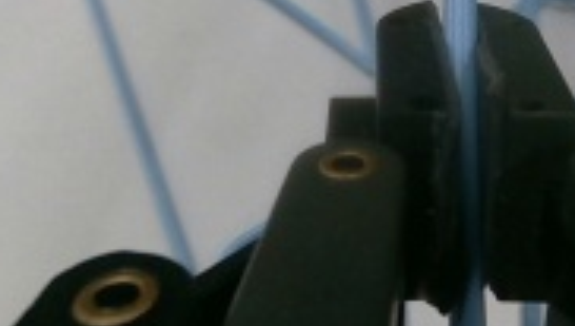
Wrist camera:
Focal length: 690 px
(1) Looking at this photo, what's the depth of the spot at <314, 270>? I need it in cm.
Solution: Approximately 6.5 cm.
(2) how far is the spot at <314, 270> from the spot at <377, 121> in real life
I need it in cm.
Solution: I'd say 2.8 cm.
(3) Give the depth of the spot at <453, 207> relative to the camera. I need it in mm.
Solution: 88 mm.
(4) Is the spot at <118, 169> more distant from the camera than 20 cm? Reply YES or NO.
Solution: YES
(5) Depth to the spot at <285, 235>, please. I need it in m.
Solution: I'd estimate 0.070 m.
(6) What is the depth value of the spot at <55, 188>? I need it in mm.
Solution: The camera is 295 mm from the spot at <55, 188>.
